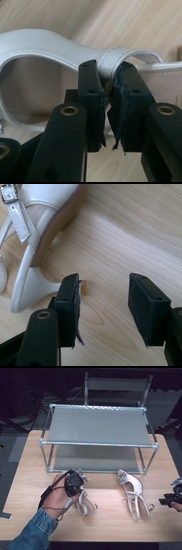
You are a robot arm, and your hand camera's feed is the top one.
<question>For this image, determine the depth of pixel (80, 34). Measure in m. No need to be exact. Return JSON.</question>
<answer>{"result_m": 0.19}</answer>
<question>Q: distance between pixel (177, 27) and pixel (80, 34), in m? No need to be exact. Return JSON.</question>
<answer>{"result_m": 0.09}</answer>
<question>how far is pixel (127, 89) from pixel (84, 107) in real life
Measure in m. No need to be exact. Return JSON.</question>
<answer>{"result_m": 0.02}</answer>
<question>Estimate the camera's range to pixel (50, 132). Measure in m. No need to be exact. Return JSON.</question>
<answer>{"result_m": 0.07}</answer>
